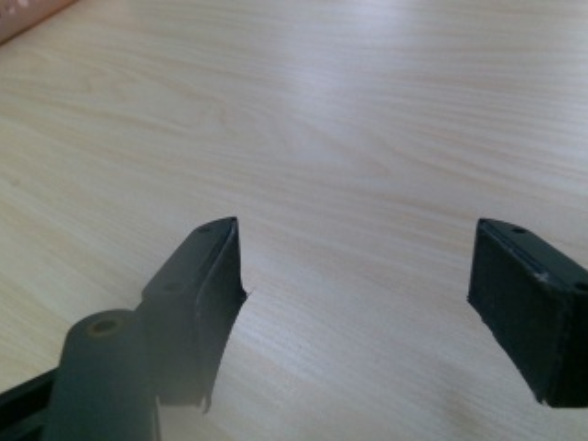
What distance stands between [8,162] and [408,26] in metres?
0.285

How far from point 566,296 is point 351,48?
0.250 meters

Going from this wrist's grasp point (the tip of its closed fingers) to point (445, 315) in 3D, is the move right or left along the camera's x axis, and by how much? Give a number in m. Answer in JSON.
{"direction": "right", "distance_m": 0.041}

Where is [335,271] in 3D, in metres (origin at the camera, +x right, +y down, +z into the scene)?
(0.018, 0.021, 0.169)

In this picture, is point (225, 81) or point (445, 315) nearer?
point (445, 315)

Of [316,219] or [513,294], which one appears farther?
[316,219]

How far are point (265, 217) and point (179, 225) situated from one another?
4.5 centimetres

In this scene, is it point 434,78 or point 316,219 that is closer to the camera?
point 316,219

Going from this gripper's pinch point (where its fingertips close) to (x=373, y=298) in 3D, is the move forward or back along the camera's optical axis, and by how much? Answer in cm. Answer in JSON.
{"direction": "forward", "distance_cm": 4.6}

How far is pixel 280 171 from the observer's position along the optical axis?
8.39 inches

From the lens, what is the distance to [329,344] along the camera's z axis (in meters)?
0.150

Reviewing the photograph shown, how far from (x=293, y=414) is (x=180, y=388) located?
75 mm

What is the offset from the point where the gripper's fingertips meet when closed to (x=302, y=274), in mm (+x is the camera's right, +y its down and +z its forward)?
(-13, 17, 60)

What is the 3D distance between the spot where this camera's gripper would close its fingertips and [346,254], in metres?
0.063

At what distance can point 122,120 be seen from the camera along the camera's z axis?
0.898ft

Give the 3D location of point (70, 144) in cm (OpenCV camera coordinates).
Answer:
(-14.4, -5.0, 26.8)

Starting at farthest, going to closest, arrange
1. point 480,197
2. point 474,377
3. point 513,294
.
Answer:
point 480,197 > point 474,377 > point 513,294

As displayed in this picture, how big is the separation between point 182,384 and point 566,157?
0.193 metres

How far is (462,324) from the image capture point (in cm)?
14.4

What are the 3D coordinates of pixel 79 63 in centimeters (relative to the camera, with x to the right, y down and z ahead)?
(-17.6, -13.0, 34.1)

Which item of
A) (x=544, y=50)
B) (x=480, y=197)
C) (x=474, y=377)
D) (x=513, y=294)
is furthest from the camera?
(x=544, y=50)

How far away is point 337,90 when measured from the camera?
248 millimetres

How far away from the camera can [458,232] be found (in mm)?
168

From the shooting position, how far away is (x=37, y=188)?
0.246 m

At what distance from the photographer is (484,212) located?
0.562ft

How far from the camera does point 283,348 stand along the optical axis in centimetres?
15.3

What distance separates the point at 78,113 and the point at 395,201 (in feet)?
0.775
